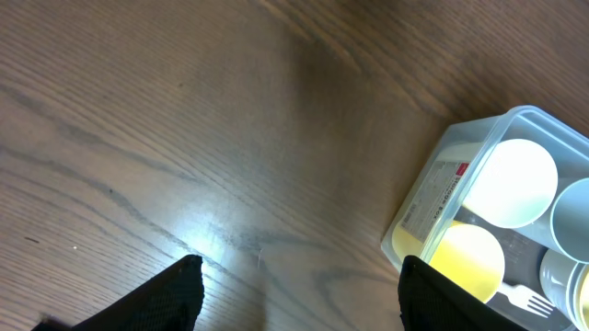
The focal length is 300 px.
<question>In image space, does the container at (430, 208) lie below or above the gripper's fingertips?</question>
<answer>above</answer>
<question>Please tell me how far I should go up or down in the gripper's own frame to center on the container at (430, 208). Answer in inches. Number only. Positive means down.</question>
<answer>3.1</answer>
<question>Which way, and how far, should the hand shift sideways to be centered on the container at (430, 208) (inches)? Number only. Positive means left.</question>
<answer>-4.7</answer>
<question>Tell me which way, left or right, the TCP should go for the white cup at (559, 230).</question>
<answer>right</answer>
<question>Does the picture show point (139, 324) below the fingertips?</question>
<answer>yes</answer>
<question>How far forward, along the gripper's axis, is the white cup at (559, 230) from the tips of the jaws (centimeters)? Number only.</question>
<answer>14.1</answer>
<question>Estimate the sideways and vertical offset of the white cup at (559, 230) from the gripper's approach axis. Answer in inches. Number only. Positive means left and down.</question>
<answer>(-9.2, 3.7)</answer>
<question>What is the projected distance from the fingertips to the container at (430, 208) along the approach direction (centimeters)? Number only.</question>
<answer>15.3</answer>
